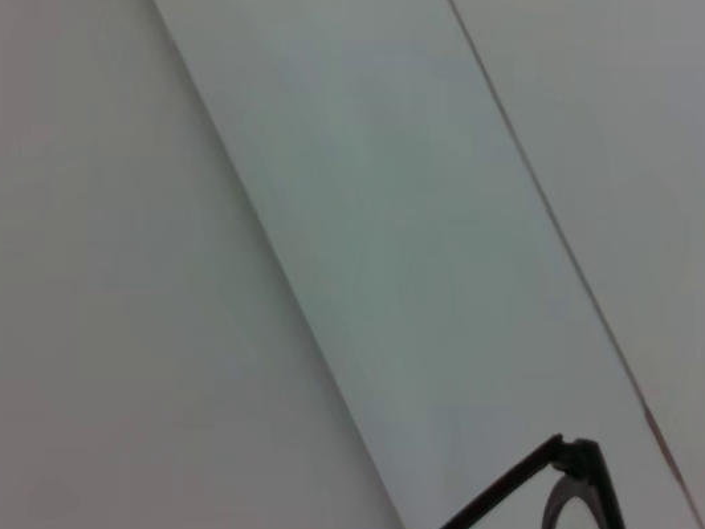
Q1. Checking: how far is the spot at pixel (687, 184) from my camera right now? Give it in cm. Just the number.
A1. 43.5

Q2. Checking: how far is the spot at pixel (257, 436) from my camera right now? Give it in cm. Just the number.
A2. 74.1

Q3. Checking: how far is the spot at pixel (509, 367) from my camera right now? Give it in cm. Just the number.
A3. 57.5

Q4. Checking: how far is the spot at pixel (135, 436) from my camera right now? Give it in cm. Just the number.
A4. 69.4

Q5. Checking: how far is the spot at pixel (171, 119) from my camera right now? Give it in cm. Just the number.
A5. 75.9

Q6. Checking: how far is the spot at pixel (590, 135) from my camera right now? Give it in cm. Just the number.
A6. 46.9

